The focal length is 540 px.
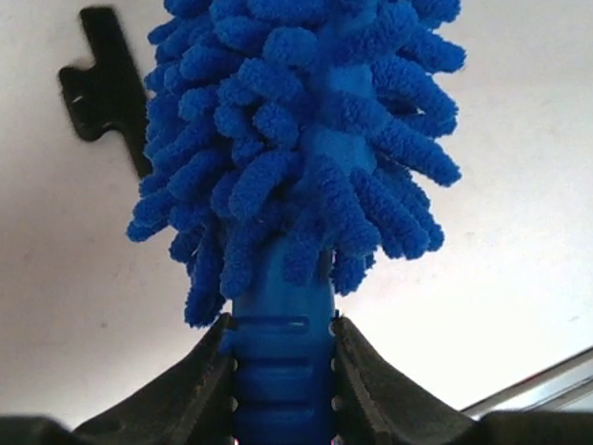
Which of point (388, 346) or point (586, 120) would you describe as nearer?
point (388, 346)

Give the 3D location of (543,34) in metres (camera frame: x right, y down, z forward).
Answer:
(0.155, -0.118, 0.344)

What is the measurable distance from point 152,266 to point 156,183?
0.554ft

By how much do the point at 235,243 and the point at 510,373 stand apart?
0.833 ft

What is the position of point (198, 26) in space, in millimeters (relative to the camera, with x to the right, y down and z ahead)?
(-24, -47, 131)

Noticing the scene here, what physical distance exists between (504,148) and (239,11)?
25.1cm

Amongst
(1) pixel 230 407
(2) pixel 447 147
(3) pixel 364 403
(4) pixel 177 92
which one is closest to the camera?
(3) pixel 364 403

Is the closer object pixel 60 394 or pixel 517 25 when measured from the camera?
pixel 60 394

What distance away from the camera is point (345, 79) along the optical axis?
0.113 meters

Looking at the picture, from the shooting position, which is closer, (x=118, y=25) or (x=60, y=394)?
(x=60, y=394)

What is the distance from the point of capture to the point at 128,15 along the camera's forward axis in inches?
12.10

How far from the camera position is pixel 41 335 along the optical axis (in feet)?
0.908

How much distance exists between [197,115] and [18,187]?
0.682 ft

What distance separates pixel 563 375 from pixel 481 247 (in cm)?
9.2

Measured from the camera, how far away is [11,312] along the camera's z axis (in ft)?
0.906

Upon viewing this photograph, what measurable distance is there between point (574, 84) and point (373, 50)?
0.932ft

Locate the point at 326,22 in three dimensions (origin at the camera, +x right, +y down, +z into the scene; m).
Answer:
(0.006, -0.042, 0.115)

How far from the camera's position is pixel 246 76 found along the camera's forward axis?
11.1 centimetres

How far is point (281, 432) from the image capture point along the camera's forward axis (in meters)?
0.110

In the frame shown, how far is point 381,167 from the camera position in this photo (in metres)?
0.121

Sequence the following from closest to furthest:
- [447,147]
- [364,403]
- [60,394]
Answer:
[364,403] → [60,394] → [447,147]

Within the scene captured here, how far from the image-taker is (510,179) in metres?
0.327

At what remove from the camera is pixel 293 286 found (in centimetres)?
11.6
